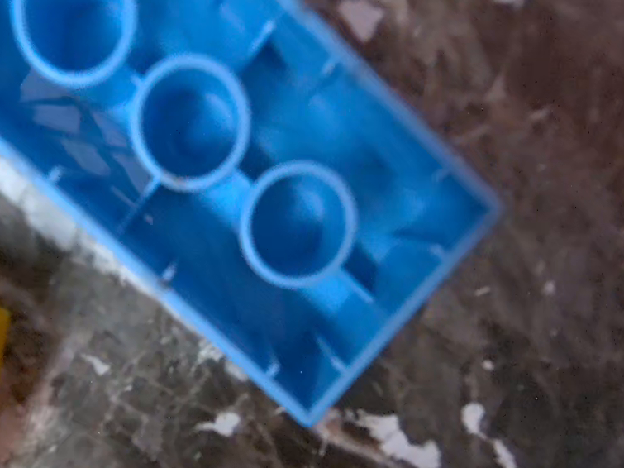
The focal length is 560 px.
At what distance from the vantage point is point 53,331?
0.082 meters

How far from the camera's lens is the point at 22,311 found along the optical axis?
3.19 inches

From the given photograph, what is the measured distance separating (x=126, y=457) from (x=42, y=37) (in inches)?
2.36

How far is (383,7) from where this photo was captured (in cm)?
8.8

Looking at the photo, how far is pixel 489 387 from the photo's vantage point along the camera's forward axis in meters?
0.094

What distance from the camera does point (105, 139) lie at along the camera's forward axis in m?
0.078

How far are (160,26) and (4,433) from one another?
6.4 centimetres

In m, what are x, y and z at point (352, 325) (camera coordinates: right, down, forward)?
(0.005, 0.011, 0.072)

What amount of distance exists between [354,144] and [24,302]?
5.5 centimetres

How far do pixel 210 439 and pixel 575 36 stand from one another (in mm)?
77

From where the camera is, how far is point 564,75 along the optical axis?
9.3 cm

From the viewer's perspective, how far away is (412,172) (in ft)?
0.245

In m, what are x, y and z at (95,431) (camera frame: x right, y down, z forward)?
(-0.036, 0.031, 0.084)

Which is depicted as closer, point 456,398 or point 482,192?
point 482,192

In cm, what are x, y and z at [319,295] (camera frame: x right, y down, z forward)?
(0.1, 0.9, 8.1)

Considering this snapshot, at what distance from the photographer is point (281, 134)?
0.083 meters

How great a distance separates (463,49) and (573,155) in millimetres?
22

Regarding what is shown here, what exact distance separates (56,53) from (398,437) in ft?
0.241

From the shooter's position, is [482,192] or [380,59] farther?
[380,59]

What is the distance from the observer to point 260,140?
0.082 meters
